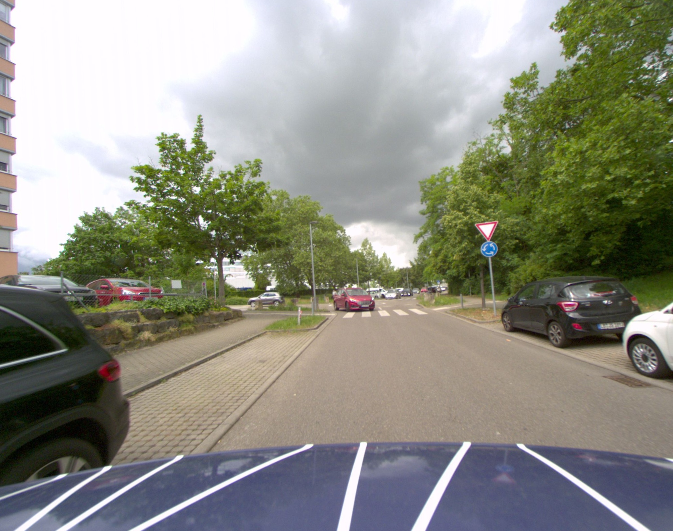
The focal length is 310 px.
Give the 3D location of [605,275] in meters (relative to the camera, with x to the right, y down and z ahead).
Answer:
(13.11, 0.44, 13.77)

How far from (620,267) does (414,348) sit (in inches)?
534

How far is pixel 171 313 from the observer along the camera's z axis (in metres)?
10.7

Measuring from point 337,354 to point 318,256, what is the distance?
39.6 metres

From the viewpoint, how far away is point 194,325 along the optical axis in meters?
11.9

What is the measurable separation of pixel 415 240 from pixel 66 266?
162 ft

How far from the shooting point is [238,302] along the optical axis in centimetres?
4025

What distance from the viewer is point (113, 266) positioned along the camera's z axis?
167ft

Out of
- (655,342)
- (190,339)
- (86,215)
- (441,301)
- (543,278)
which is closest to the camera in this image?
(655,342)

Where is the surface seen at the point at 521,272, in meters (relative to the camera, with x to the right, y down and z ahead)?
(10.94, 0.41, 17.15)

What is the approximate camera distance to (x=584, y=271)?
14.2 m

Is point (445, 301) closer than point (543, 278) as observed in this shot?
No

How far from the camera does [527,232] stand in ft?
59.0

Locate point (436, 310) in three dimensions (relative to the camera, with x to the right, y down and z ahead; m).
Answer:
(5.97, 2.67, 17.50)

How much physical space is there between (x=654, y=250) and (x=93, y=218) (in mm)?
68544

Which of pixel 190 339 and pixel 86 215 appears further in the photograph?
pixel 86 215

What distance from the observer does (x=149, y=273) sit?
156 ft

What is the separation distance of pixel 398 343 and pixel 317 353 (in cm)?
247

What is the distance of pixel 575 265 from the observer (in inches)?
553

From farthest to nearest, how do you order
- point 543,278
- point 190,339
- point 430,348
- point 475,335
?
1. point 543,278
2. point 190,339
3. point 475,335
4. point 430,348

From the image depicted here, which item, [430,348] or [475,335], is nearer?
[430,348]

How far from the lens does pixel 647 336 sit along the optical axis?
3.90 m

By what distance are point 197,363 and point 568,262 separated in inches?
632
